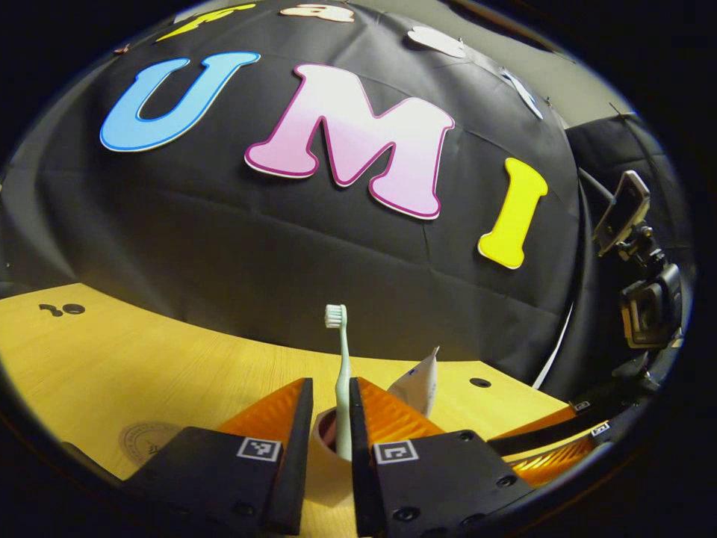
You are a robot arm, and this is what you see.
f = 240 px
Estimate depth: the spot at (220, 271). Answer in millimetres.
362 mm or so.

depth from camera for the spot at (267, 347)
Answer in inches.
It's roughly 16.0 in from the lens.

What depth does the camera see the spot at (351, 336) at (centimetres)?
Depth: 45.8 cm.

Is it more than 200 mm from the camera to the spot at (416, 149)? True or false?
True.

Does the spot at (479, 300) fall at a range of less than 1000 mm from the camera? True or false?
True.

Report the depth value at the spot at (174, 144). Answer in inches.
It's roughly 10.2 in from the lens.

